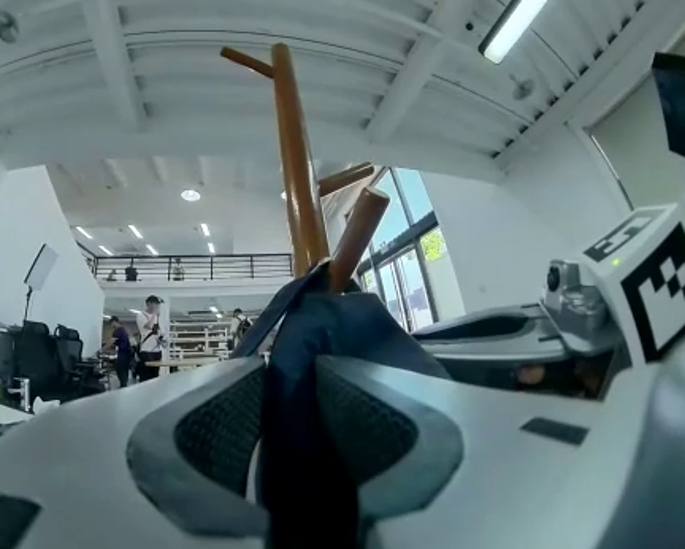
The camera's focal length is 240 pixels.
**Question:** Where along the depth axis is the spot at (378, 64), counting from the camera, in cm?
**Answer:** 132.8 cm

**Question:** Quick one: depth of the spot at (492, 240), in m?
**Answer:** 3.198 m

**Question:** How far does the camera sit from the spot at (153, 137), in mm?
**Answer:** 1212 mm

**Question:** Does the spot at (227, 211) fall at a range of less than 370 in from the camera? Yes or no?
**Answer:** yes

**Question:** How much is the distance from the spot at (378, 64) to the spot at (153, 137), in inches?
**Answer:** 69.0 in

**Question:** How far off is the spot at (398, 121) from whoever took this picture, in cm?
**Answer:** 170.5 cm

